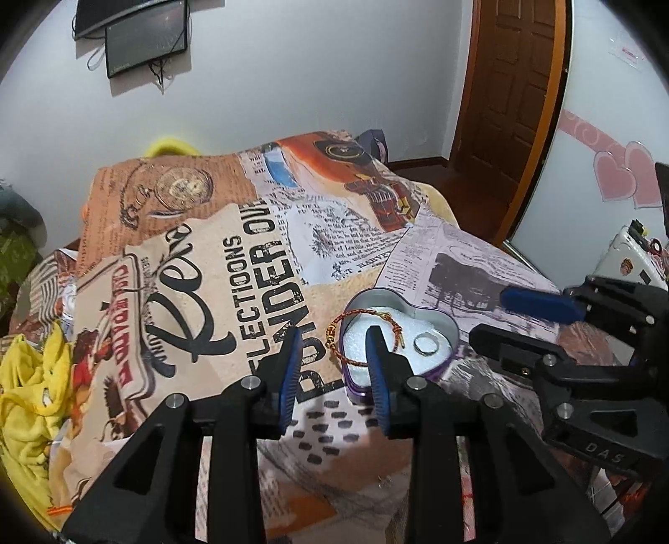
The picture puts the purple heart-shaped tin at column 448, row 331 at a depth of nineteen centimetres.
The depth gap between the point at column 326, row 484 and the farther point at column 296, row 401 is five centimetres.
Looking at the bedspread at column 209, row 272 and the wooden door at column 510, row 105, the camera sits closer to the bedspread.
The camera's distance to the point at column 519, row 319 comes out to twenty-two centimetres.
From the look of it, the point at column 160, row 185 is forty-one centimetres from the camera.
From the viewpoint of this photo, the point at column 151, row 85 is seventy-one centimetres away.
